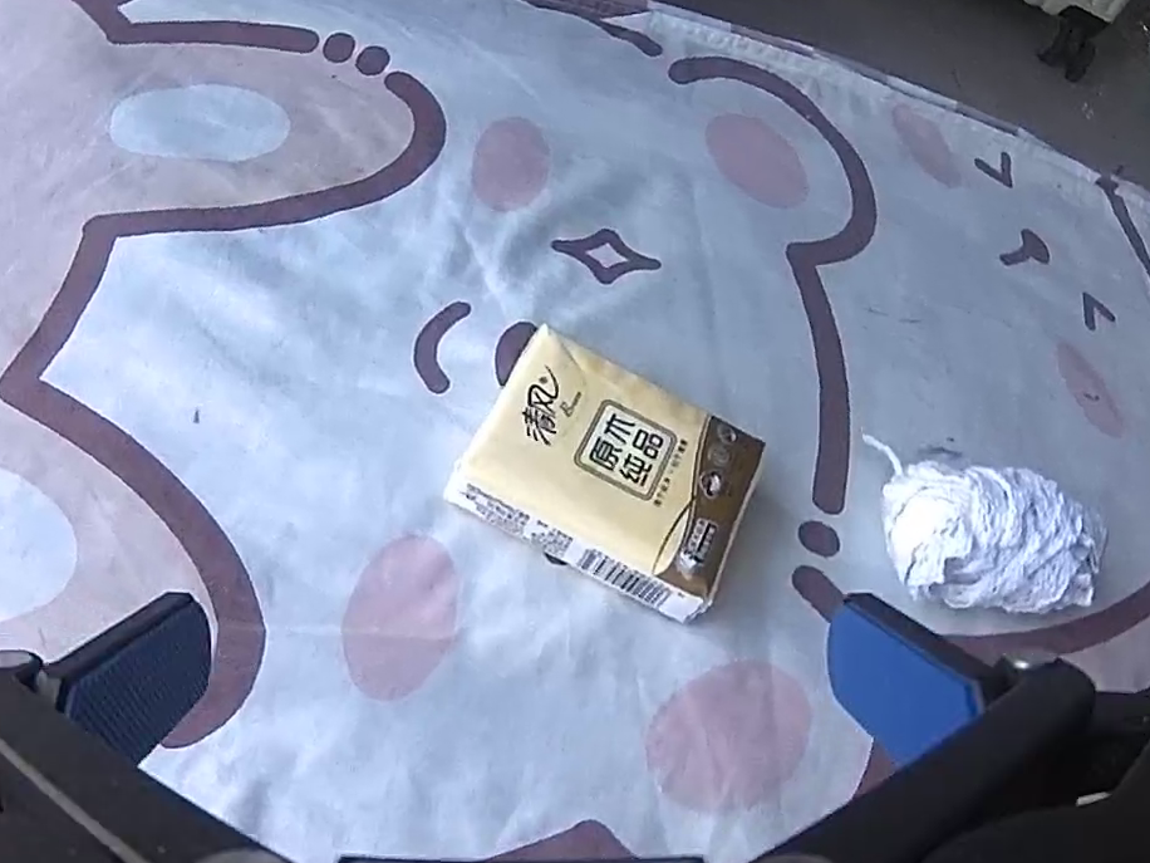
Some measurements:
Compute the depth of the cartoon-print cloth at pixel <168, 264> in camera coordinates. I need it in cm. 27.9 cm
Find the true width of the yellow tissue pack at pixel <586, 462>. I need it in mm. 72 mm
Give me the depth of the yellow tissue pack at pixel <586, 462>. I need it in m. 0.244 m
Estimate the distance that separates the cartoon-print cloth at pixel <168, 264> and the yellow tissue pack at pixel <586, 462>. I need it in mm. 145 mm
